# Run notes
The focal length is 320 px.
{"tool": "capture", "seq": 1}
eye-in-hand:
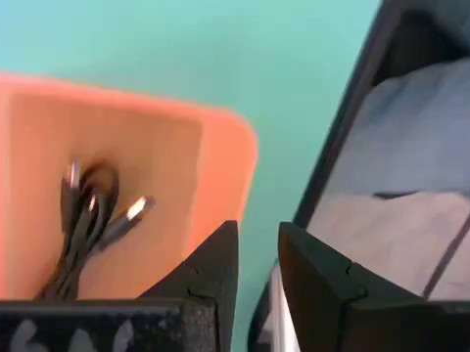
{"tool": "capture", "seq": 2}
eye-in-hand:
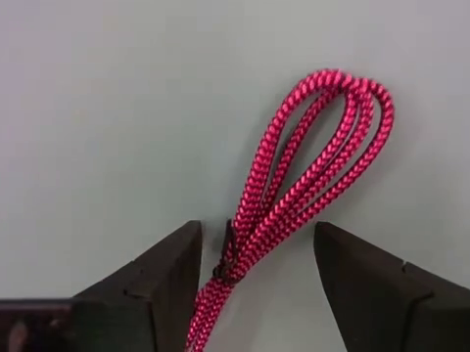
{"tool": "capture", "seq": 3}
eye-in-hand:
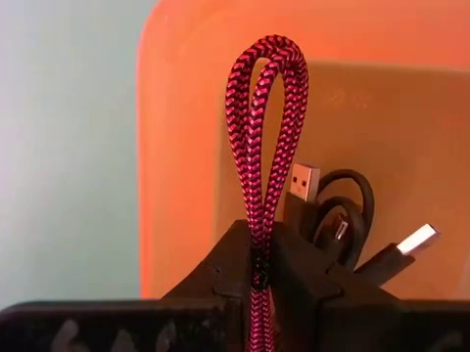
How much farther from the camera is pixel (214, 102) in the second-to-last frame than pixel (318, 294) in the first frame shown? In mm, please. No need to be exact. 36 mm.
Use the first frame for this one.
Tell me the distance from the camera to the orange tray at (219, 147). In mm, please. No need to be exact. 236 mm.
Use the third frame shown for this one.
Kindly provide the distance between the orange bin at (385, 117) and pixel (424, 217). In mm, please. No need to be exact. 57 mm.
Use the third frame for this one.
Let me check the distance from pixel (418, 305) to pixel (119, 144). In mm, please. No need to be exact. 140 mm.
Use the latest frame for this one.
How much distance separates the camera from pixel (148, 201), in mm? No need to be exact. 154 mm.
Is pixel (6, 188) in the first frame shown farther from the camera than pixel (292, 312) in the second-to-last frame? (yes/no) Yes.
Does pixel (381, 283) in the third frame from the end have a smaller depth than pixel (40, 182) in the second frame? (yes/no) Yes.
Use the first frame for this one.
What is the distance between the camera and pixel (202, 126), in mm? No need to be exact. 227 mm.
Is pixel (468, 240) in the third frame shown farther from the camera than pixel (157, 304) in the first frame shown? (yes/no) Yes.
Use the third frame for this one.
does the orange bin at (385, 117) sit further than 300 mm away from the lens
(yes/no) No.
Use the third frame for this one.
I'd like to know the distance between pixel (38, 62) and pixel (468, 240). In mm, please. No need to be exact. 232 mm.
